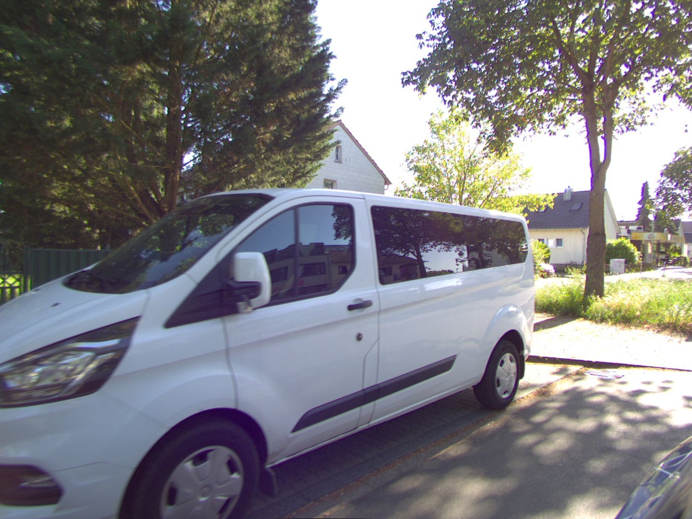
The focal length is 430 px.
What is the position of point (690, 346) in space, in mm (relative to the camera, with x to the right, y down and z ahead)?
(5655, 1377, 7413)

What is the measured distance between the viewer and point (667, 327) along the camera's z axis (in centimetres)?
895

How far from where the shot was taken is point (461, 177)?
2492cm

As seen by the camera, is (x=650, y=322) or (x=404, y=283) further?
(x=650, y=322)

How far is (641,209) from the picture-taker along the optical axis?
194ft

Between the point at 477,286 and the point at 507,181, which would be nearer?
the point at 477,286

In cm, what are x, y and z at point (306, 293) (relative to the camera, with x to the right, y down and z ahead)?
(-30, 24, 324)

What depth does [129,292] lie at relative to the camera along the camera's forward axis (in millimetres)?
2128

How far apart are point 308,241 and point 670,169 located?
130ft

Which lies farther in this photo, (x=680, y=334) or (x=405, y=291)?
(x=680, y=334)

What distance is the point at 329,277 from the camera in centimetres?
308

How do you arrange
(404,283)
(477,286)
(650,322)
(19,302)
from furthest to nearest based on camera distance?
(650,322)
(477,286)
(404,283)
(19,302)

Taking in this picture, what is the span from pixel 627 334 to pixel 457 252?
6.18m

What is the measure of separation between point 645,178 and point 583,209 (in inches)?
1144

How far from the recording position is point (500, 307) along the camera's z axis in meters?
4.29

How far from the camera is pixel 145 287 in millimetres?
2143

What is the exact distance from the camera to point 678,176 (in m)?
33.6

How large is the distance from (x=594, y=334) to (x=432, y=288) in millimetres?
5840

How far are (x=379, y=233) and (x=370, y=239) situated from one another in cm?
8

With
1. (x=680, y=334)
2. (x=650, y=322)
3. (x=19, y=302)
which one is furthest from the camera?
(x=650, y=322)

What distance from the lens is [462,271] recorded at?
382 centimetres

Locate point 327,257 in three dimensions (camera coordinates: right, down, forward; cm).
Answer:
(-14, -2, 322)

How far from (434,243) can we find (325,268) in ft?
3.11
